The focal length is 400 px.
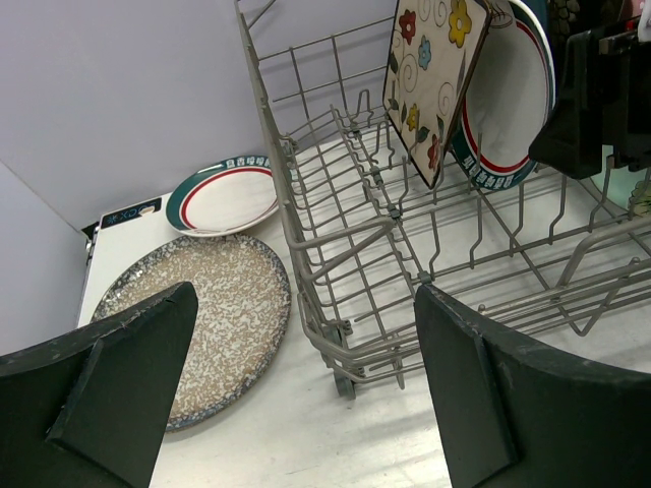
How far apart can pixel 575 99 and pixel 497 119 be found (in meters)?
0.14

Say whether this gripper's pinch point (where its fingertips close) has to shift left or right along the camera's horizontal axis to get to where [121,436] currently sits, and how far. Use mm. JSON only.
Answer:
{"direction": "left", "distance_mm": 42}

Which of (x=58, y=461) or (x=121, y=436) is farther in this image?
(x=121, y=436)

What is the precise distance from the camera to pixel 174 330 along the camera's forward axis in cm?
12.9

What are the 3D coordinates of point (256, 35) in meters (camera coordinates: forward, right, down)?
(0.537, -0.083, -0.288)

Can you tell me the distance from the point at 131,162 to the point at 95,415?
63.1 centimetres

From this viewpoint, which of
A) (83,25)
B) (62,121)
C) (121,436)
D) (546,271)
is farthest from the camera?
(62,121)

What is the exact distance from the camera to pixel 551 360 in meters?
0.08

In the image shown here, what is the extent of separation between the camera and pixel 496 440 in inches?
3.13

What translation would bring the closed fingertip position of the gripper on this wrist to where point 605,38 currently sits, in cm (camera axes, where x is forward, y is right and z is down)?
(10.3, 18.9, -15.1)

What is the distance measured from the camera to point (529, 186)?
1.700 feet

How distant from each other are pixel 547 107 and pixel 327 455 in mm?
374

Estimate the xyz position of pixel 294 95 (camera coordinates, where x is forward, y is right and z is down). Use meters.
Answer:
(0.609, -0.036, -0.233)

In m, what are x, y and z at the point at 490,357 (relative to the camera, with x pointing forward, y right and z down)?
(0.083, 0.036, 0.023)

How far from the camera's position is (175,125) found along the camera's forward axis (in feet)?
2.00

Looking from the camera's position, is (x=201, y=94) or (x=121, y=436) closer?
(x=121, y=436)

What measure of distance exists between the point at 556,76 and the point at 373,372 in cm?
32.3

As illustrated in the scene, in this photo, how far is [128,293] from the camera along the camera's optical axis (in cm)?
55.2

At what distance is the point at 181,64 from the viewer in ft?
1.78

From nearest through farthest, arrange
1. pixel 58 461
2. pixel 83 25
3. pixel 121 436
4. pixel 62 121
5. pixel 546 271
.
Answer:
pixel 58 461 < pixel 121 436 < pixel 546 271 < pixel 83 25 < pixel 62 121

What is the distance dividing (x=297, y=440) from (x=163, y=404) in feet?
1.02

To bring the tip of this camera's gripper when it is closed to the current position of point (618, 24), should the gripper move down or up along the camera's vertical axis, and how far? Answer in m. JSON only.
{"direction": "up", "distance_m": 0.160}

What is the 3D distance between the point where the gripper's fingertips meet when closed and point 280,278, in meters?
0.36

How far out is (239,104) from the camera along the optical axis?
1.994ft

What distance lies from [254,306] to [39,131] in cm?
40.4

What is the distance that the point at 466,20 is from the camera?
1.243 ft

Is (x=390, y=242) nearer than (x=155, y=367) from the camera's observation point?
No
